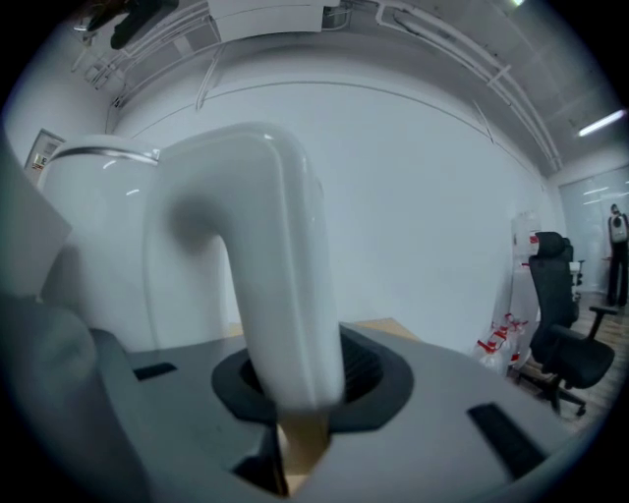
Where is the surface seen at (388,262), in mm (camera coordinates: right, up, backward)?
(287, -41, -555)

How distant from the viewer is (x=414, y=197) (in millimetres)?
565

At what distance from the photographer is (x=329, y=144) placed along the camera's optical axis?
55.5 cm

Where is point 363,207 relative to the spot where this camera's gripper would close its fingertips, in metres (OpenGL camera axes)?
(0.190, 0.228, -0.447)

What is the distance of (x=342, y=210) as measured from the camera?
55.0cm

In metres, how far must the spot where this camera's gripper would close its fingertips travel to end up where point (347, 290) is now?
0.467

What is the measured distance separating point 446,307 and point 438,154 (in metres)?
0.801

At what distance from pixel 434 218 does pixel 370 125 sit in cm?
54.0

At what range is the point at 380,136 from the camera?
1.860 feet

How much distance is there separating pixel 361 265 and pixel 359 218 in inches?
7.13

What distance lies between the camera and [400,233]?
559 mm

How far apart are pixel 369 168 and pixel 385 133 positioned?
0.253m

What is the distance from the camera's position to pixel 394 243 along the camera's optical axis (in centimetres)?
55.7

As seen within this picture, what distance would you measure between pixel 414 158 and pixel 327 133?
1.404ft

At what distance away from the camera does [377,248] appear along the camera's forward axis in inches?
21.80

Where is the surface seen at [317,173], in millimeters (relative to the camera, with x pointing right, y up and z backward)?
(7, 314, -549)

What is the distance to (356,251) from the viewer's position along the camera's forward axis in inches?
21.65

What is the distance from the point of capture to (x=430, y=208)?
56.8 cm

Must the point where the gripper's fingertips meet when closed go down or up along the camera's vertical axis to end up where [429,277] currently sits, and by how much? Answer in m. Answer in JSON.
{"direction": "down", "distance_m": 0.058}

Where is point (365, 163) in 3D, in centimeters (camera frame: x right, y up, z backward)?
(20.7, 37.7, -55.9)

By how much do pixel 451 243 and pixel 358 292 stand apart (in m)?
0.529
